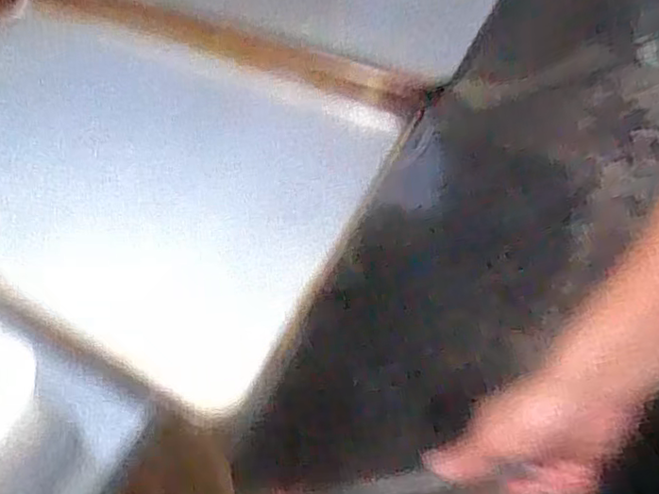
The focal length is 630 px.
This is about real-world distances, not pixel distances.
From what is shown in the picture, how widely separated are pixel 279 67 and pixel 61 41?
0.312 metres

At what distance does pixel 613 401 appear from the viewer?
504 mm

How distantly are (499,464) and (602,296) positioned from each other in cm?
15.4

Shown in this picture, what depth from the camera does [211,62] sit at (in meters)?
0.716

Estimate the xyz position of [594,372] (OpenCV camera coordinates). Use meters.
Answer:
(0.182, 0.088, 0.503)

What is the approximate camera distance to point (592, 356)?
0.505 m

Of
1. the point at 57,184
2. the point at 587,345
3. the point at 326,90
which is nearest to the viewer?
the point at 587,345

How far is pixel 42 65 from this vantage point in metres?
0.761

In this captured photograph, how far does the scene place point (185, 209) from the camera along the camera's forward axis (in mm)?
801

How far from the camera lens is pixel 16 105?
760mm

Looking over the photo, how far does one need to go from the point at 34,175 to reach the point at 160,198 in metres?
0.172

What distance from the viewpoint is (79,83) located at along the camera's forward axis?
744mm

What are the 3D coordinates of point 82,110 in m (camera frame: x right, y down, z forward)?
(-0.314, -0.175, 0.741)

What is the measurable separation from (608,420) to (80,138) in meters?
0.622

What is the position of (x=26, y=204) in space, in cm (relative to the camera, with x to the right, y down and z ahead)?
(-39.3, -5.7, 75.0)

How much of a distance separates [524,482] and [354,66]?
422 millimetres

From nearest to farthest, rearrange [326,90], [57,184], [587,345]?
[587,345] < [326,90] < [57,184]

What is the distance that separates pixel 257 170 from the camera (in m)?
0.790

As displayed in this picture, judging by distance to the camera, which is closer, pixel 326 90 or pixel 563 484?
pixel 563 484

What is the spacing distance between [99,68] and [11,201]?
20.6cm

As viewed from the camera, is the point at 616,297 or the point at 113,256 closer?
the point at 616,297

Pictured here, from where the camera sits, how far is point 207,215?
0.817 meters
